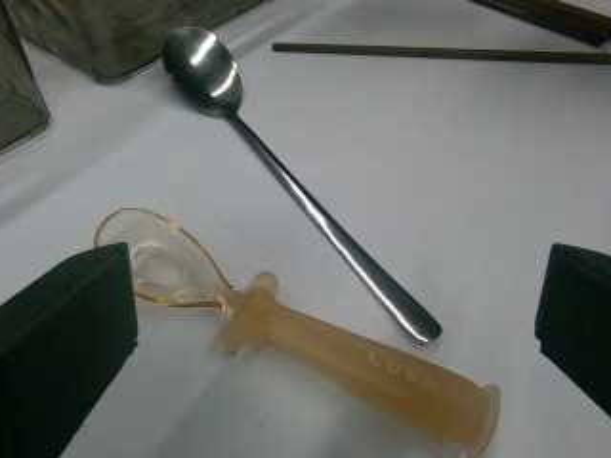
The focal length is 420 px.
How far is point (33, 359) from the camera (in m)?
0.056
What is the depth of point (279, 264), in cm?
15.1
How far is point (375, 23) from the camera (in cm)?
27.7
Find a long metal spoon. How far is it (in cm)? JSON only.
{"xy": [201, 65], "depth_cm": 19.5}
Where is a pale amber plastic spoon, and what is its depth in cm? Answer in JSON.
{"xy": [434, 397], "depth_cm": 11.0}
